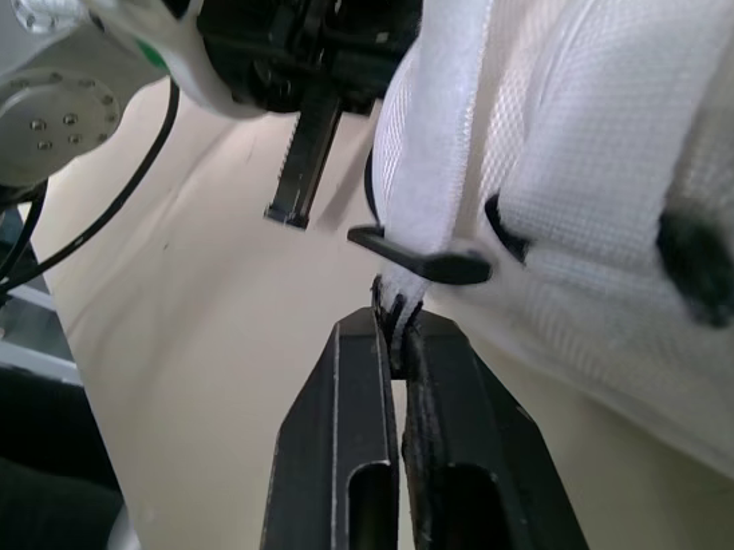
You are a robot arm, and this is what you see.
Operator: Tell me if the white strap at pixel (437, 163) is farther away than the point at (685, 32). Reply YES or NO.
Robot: YES.
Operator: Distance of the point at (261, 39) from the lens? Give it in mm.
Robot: 135 mm.
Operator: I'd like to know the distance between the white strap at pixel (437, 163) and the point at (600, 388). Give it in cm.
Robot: 4.9 cm.
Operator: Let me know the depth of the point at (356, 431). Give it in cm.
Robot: 6.5 cm.
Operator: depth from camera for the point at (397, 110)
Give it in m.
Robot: 0.102 m.
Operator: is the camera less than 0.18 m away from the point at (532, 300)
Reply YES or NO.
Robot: YES.
